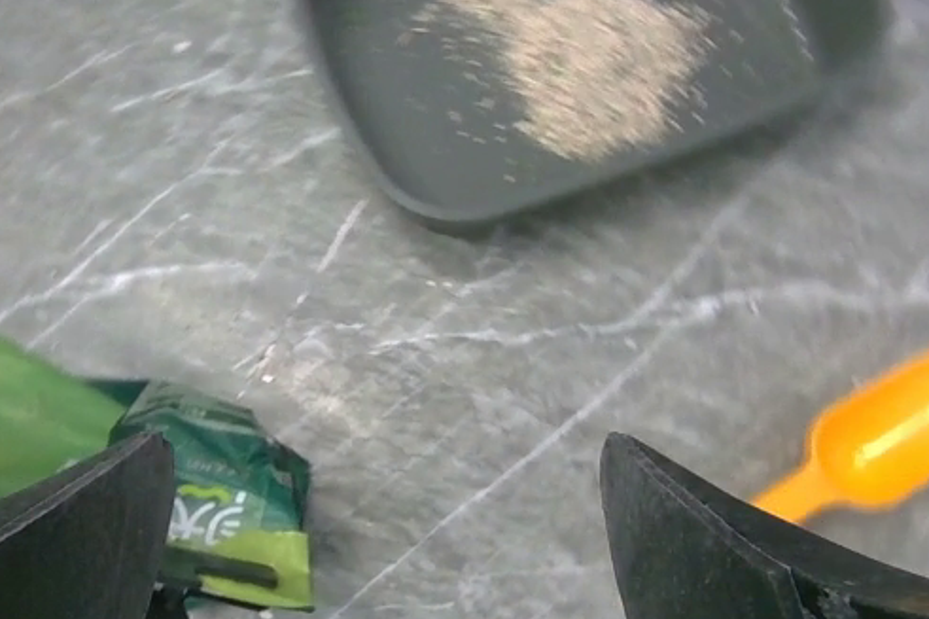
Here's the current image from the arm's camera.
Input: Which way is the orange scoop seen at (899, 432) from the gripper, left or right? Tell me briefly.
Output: Right, I think.
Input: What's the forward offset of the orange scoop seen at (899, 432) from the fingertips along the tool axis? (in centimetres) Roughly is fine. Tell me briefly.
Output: 14 centimeters from the fingertips.
